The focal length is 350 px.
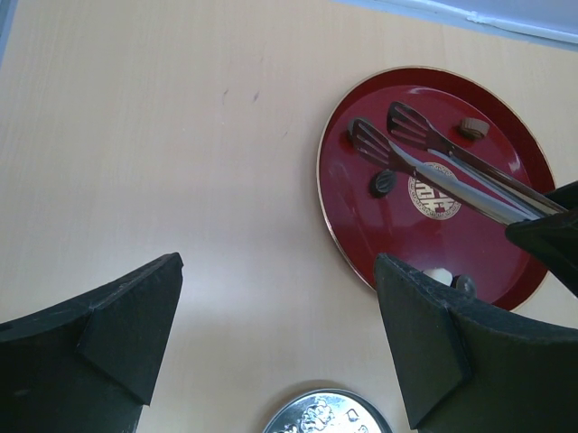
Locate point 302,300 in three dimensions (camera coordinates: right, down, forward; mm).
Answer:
(10, 78, 347)

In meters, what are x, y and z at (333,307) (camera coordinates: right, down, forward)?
(0.042, 0.085, 0.352)

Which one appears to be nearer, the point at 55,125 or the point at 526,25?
the point at 55,125

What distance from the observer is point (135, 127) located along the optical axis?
0.353 meters

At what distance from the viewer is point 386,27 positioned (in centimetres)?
45.8

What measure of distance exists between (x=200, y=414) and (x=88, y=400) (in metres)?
0.255

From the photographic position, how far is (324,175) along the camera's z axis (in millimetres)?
380

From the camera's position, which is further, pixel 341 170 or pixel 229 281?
pixel 341 170

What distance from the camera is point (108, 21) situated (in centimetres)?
37.5

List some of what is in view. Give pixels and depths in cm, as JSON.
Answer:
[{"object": "plate", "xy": [361, 225], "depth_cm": 37.7}]

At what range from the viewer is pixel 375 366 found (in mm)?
347

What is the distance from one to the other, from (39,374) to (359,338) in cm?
31.8

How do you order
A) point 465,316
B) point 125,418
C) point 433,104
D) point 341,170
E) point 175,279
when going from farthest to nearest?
point 433,104, point 341,170, point 175,279, point 125,418, point 465,316

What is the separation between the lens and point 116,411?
0.313ft

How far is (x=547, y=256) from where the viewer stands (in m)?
0.245

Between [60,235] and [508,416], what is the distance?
35.2cm

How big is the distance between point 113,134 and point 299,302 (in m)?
0.247

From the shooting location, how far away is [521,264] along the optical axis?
0.408 m
